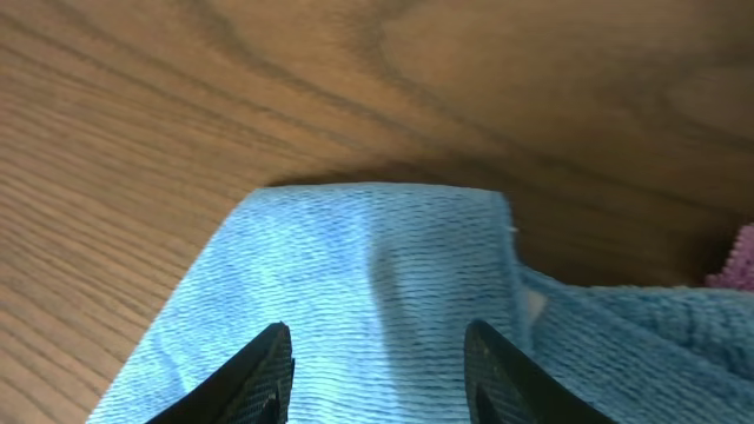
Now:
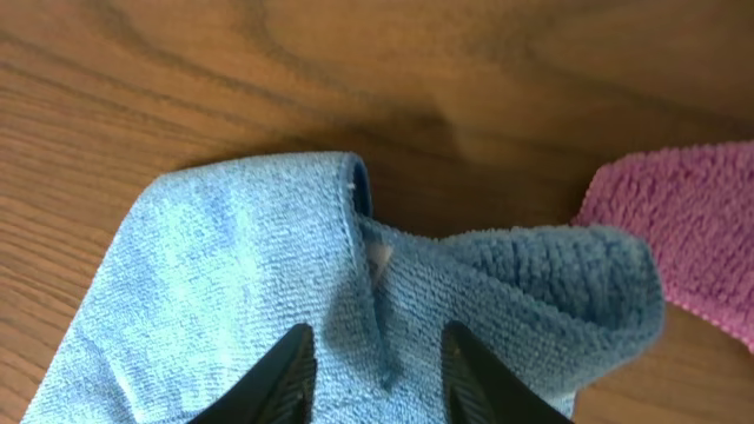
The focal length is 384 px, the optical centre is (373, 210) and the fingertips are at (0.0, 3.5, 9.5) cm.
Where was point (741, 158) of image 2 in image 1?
out of view
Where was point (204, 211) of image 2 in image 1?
[317, 234]
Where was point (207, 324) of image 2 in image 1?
[301, 350]
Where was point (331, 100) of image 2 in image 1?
[446, 130]
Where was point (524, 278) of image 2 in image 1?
[699, 343]
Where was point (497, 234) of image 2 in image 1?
[664, 293]
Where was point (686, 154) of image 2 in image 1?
out of view
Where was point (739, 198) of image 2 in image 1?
out of view
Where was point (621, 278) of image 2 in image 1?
out of view
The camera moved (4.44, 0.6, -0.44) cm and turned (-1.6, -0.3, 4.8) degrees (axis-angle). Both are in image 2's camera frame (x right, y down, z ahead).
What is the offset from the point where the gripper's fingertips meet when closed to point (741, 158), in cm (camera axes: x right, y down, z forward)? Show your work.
Match in image 1: out of view, so can't triangulate
Depth by eye ~ 10.9 cm
Right of the camera ~ 10.6 cm
Down from the camera ~ -1.5 cm
Offset = (right, down, depth) - fingertips = (10.6, -1.5, 10.9) - (0.0, 3.5, 9.5) = (10.6, -5.0, 1.4) cm
Would closing now pinch that exact spot? no
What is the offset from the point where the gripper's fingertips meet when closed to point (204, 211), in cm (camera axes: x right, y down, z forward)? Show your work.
Match in image 1: (317, 234)
Lens distortion: small
Corrected for the turn = (317, 234) rotated by (1.6, 0.3, -4.8) degrees = (321, 228)
Parallax in x = 321 - 204 = 117 px
Pixels from centre = 321 - 373 = -52 px
Depth = (focal length * move right - pixels from centre * move ahead) / parallax = (384 * 4.44 - (-52) * (-0.44)) / 117 = (1704.96 - 22.88) / 117 = 1682.08 / 117 = 14.4 cm
Right of the camera = (x - centre x) * depth / focal length = (204 - 373) * 14.4 / 384 = -6.3 cm
Down from the camera = (y - centre y) * depth / focal length = (211 - 210) * 14.4 / 384 = 0.0 cm
Offset = (right, down, depth) - fingertips = (-6.3, 0.0, 14.4) - (0.0, 3.5, 9.5) = (-6.3, -3.5, 4.9) cm
Would closing now pinch that exact spot? no
